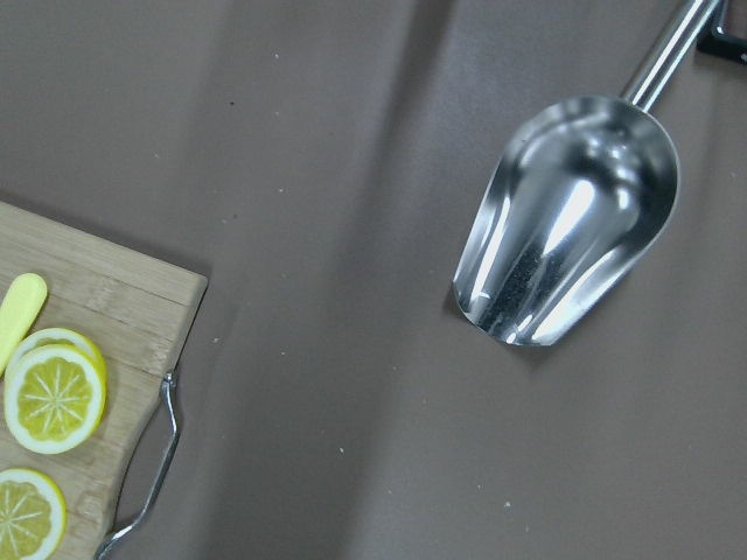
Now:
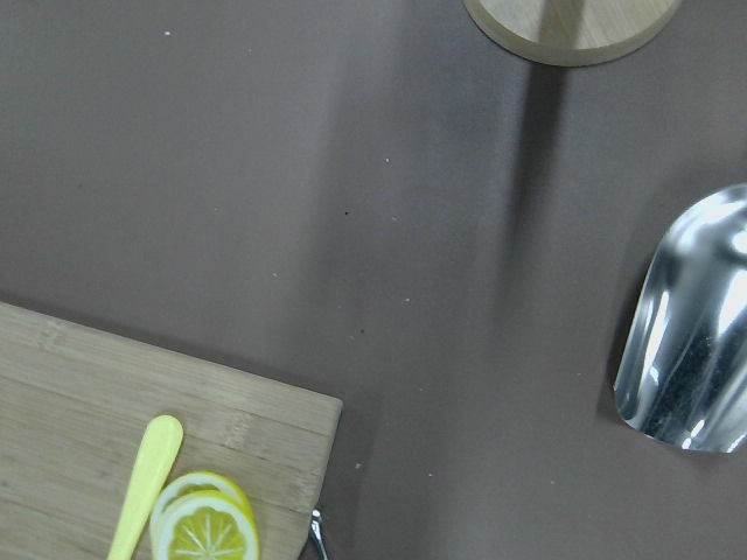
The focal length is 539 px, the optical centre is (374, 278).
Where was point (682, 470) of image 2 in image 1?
[512, 367]
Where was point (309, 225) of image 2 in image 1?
[195, 111]
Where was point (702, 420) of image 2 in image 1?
[529, 317]
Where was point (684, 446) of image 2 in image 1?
[509, 340]
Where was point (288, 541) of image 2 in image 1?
[137, 399]
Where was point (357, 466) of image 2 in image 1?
[215, 340]
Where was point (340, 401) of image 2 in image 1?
[203, 277]
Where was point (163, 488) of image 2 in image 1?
[22, 340]
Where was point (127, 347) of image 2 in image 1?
[3, 208]
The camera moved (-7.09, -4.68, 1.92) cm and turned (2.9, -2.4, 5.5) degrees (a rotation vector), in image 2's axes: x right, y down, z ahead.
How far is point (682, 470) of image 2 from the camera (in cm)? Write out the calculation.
Same point in image 1: (512, 367)
Lens distortion: small
With the camera's turn undone = (512, 367) rotated by (-2.9, 2.4, -5.5) degrees = (547, 381)
Shift in x = 547 - 682 = -135 px
Pixels from centre = 547 - 374 = 173 px
Depth = (focal length * move right - pixels from centre * move ahead) / shift = (539 * (-7.09) - 173 * 1.92) / (-135) = (-3821.51 - 332.16) / (-135) = -4153.67 / (-135) = 30.8 cm
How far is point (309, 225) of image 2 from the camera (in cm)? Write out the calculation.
Same point in image 1: (195, 111)
Lens distortion: small
With the camera's turn undone = (195, 111) rotated by (-2.9, 2.4, -5.5) degrees = (208, 159)
Shift in x = 208 - 309 = -101 px
Pixels from centre = 208 - 374 = -166 px
Depth = (focal length * move right - pixels from centre * move ahead) / shift = (539 * (-7.09) - (-166) * 1.92) / (-101) = (-3821.51 - (-318.72)) / (-101) = -3502.79 / (-101) = 34.7 cm
